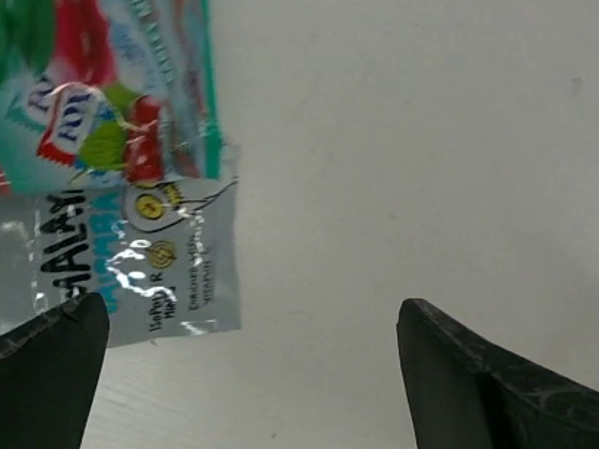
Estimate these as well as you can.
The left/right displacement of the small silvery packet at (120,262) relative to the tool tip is 6.1 centimetres left.
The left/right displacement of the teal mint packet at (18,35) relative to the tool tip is 8.0 centimetres left.
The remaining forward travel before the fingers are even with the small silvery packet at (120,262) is 7.3 centimetres.
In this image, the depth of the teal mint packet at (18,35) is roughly 19.3 centimetres.
